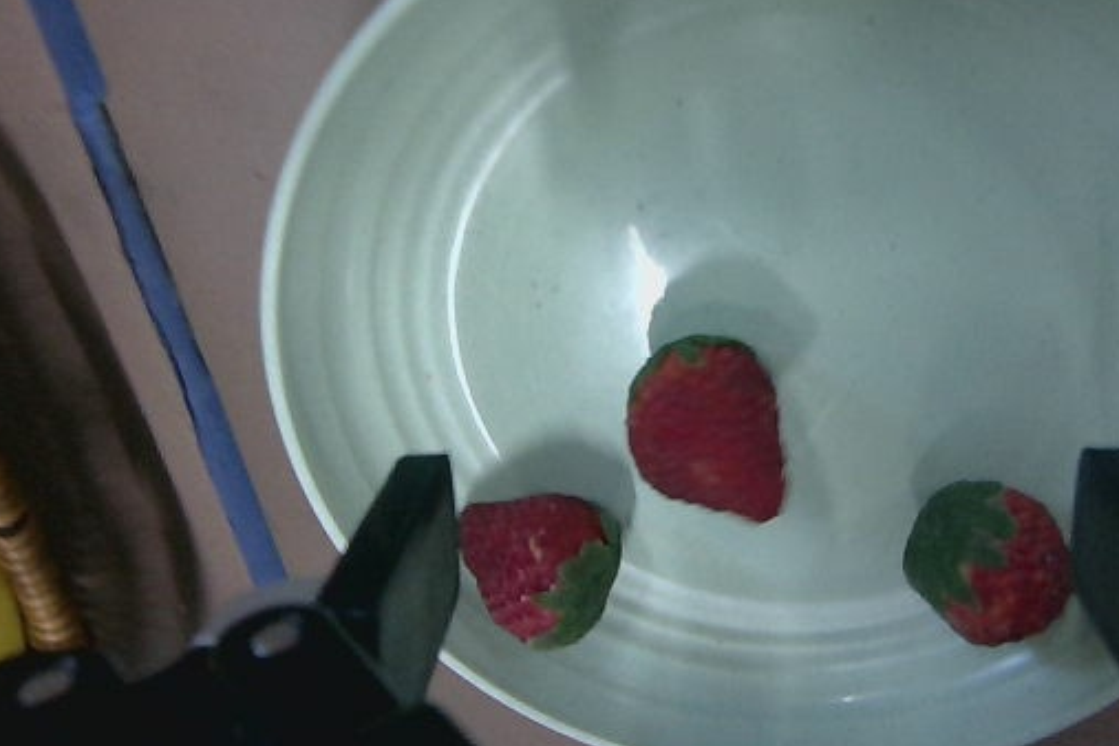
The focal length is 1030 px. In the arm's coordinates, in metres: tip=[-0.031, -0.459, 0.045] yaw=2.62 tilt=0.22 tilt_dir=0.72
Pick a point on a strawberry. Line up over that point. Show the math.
Strawberry: pixel (702, 400)
Spot straight below the gripper: (769, 320)
Error right in the image ≈ -0.012 m
Error up in the image ≈ -0.011 m
Image right, in the arm's axes = (cos(yaw), sin(yaw)) = (cos(2.62), sin(2.62)) = (-0.867, 0.498)
Image up, in the arm's axes = (-sin(yaw), cos(yaw)) = (-0.498, -0.867)
Move = error right * image right + error up * image up = -0.012 * (-0.867, 0.498) + (-0.011) * (-0.498, -0.867) = (0.016, 0.004) m
Target = tip + move = (-0.031, -0.459) + (0.016, 0.004) = (-0.015, -0.455) m
Length of the move = sqrt(0.016^2 + 0.004^2) = 0.016 m
Lined up already (within 0.02 m)? 0.016 < 0.02, so yes
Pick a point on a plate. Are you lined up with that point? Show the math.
Plate: pixel (844, 102)
Spot straight below the gripper: (769, 320)
Error right in the image ≈ 0.013 m
Error up in the image ≈ 0.046 m
Image right, in the arm's axes = (cos(yaw), sin(yaw)) = (cos(2.62), sin(2.62)) = (-0.867, 0.498)
Image up, in the arm's axes = (-sin(yaw), cos(yaw)) = (-0.498, -0.867)
Move = error right * image right + error up * image up = 0.013 * (-0.867, 0.498) + 0.046 * (-0.498, -0.867) = (-0.034, -0.033) m
Target = tip + move = (-0.031, -0.459) + (-0.034, -0.033) = (-0.065, -0.492) m
Length of the move = sqrt((-0.034)^2 + (-0.033)^2) = 0.047 m
Lined up (within 0.02 m)? 0.047 >= 0.02, so no
